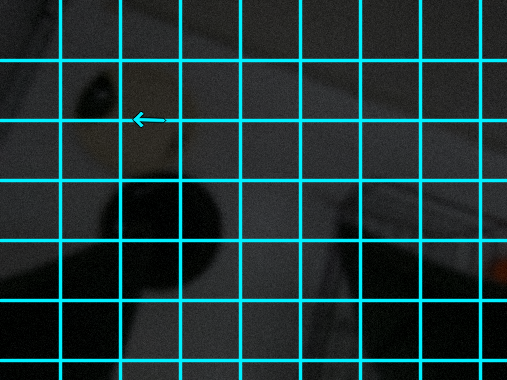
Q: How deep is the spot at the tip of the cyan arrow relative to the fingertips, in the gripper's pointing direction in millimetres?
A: 262 millimetres
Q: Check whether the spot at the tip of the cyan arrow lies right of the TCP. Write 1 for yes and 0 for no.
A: 0
